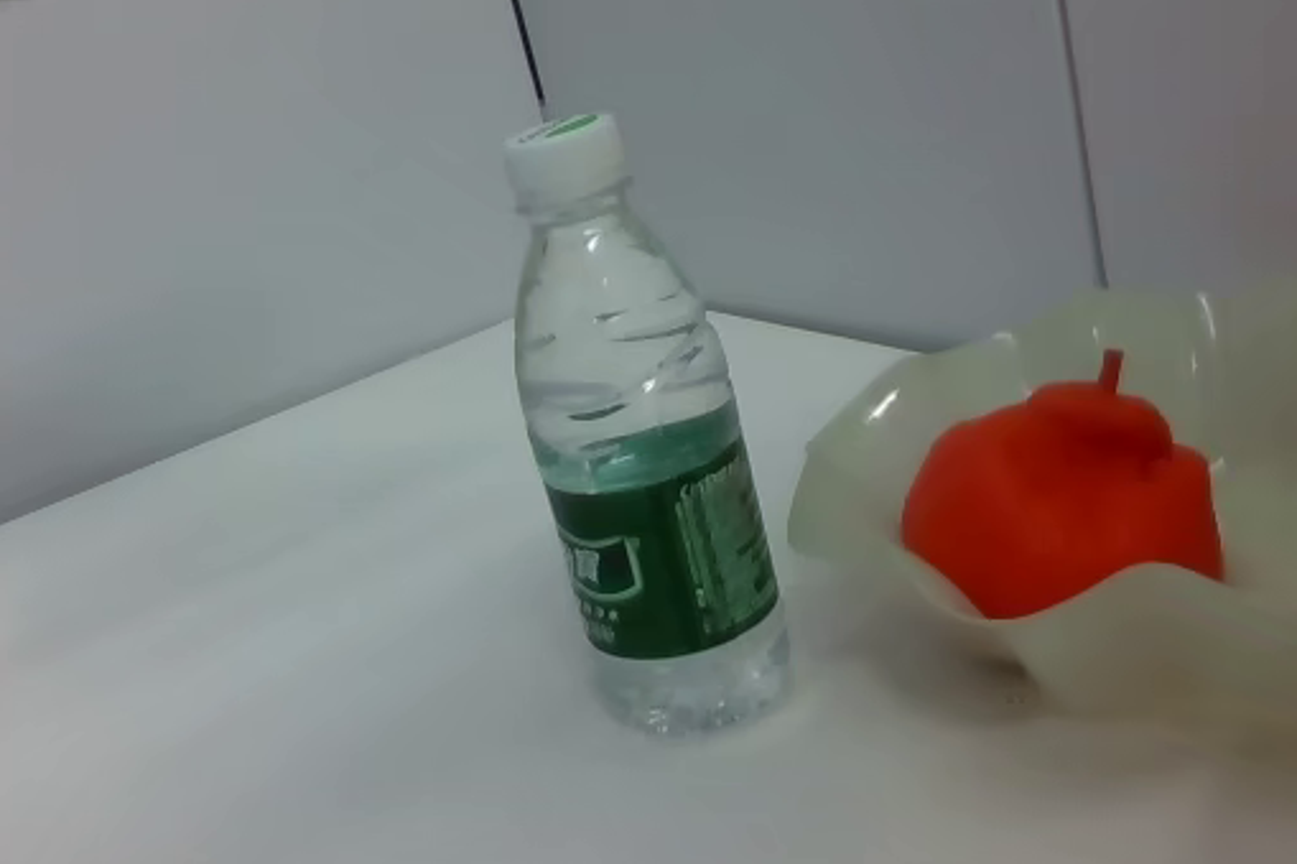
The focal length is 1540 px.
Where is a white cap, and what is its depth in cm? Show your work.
Pixel: (566, 159)
Edges: (510, 180), (621, 143)
Size in the image = sqrt((621 - 510)^2 + (180 - 143)^2) = 117 px
Physical size ≈ 3.1 cm
Distance from the camera = focal length * physical size / size in the image = 1540 * 3.1 / 117 = 40.8 cm
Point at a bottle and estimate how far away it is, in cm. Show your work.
Pixel: (617, 350)
Edges: (562, 120), (706, 730)
Size in the image = sqrt((706 - 562)^2 + (730 - 120)^2) = 627 px
Physical size ≈ 17.8 cm
Distance from the camera = focal length * physical size / size in the image = 1540 * 17.8 / 627 = 43.7 cm
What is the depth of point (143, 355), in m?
0.854
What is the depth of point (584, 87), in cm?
87.6
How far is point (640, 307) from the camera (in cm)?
41.3
